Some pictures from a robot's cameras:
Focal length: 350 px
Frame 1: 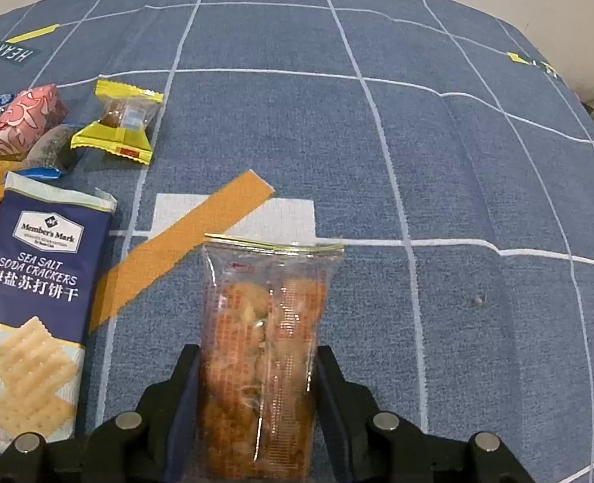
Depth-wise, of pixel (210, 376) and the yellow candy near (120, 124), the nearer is pixel (210, 376).
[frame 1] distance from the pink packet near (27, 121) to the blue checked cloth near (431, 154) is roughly 231 millimeters
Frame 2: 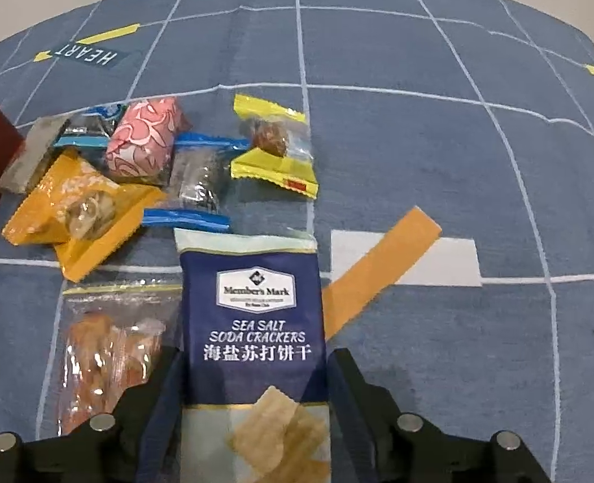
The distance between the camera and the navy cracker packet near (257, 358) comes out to 105 millimeters.
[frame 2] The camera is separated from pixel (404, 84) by 207 millimeters.
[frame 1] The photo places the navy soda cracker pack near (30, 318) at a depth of 99 millimeters.
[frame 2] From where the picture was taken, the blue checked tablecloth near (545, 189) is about 169 millimeters away.
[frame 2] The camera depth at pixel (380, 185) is 169 millimeters.
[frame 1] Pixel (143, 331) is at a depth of 122 millimeters.
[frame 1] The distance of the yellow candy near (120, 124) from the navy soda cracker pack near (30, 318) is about 100 millimeters.
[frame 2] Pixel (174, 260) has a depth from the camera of 152 millimeters.
